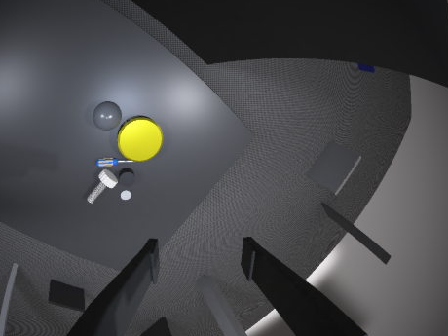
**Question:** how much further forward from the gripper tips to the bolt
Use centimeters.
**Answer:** 23.6

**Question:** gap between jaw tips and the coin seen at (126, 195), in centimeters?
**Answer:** 32.8

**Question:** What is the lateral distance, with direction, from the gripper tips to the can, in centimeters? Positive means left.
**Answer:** +9.4

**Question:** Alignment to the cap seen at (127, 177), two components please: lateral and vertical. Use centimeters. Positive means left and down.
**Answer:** [+12.7, -2.2]

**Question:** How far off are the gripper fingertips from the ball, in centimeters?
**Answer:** 26.9

